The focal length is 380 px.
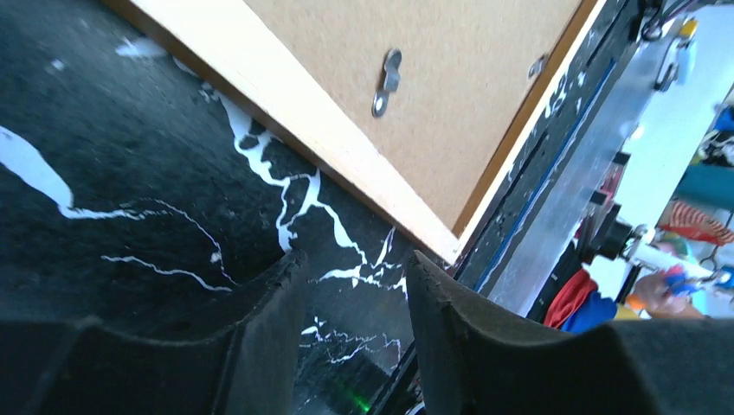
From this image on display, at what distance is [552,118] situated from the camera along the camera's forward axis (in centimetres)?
33.8

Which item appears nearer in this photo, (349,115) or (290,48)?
(290,48)

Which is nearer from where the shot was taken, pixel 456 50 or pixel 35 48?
pixel 35 48

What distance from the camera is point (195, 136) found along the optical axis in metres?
0.10

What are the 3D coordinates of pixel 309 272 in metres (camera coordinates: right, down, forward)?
(-0.021, 0.026, 0.155)

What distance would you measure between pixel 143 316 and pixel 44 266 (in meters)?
0.03

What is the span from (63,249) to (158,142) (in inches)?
1.29

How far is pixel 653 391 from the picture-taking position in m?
0.03

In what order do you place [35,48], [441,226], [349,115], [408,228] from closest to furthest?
[35,48] → [349,115] → [408,228] → [441,226]

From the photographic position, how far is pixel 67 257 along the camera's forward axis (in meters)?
0.09

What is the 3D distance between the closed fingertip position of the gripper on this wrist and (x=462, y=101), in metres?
0.09

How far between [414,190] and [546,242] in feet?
1.65

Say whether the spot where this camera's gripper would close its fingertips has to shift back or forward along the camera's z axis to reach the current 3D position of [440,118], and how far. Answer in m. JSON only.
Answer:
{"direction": "forward", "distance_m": 0.021}

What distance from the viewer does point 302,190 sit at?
0.14 m

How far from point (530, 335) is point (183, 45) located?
88mm

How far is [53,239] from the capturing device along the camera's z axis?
3.27 inches

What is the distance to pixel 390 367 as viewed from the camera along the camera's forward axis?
0.950 feet

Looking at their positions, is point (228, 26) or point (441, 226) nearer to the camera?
point (228, 26)

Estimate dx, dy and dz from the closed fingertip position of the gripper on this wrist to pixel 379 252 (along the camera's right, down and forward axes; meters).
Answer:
(0.013, 0.004, 0.050)

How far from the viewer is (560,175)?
459 millimetres

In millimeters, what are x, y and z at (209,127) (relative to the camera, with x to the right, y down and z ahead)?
(-40, -22, 100)

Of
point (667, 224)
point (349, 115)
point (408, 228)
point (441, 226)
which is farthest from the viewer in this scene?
point (667, 224)

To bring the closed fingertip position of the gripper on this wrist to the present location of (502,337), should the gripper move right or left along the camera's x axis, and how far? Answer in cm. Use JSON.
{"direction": "right", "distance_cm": 2.6}

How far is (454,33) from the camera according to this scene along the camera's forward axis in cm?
15.3

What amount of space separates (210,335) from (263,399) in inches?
1.15

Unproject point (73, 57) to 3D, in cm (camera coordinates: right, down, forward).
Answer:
(-5.7, -3.0, 7.3)
